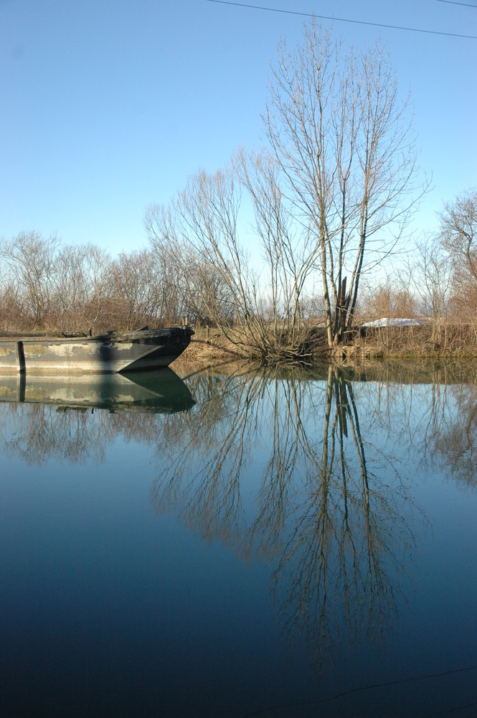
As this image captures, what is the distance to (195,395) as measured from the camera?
475 inches

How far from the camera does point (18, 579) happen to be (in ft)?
11.3

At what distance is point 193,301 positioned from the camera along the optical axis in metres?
21.8

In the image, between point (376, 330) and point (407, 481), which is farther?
point (376, 330)

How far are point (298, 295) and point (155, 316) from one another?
1212 centimetres

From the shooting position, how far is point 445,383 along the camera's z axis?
12.8 m

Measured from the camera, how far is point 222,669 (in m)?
2.52

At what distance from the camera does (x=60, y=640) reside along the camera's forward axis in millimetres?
2781

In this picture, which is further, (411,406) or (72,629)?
(411,406)

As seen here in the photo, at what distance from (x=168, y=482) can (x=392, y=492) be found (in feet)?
6.80

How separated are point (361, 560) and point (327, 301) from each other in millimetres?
15949

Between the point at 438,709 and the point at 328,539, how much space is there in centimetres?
164

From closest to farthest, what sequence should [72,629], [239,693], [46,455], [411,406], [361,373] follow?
1. [239,693]
2. [72,629]
3. [46,455]
4. [411,406]
5. [361,373]

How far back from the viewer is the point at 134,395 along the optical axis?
12.1 meters

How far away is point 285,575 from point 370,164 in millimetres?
17672

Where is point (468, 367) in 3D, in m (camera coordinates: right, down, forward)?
(6.85, 0.25, 16.86)

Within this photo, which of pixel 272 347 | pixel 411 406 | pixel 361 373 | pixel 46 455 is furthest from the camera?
pixel 272 347

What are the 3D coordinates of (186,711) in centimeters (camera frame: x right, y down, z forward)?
(-21, 141, 226)

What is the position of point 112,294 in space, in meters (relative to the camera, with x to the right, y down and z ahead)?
(-6.18, -3.14, 27.75)

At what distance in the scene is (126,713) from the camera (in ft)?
7.41

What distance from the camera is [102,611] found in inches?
119

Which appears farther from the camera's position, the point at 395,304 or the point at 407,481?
the point at 395,304

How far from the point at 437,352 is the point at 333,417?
12.7 m
